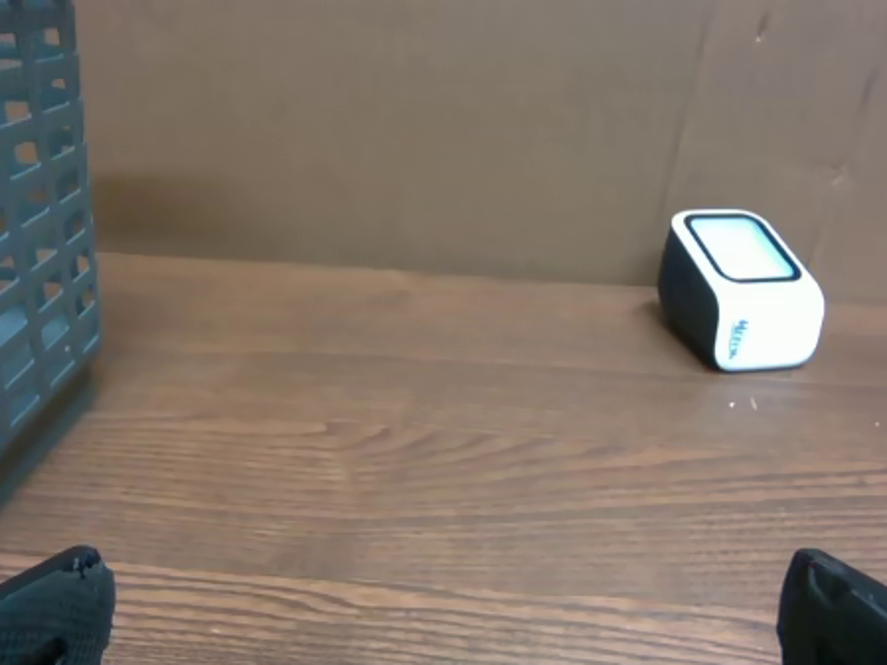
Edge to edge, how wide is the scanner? The breadth of the scanner is about 12.0 cm.
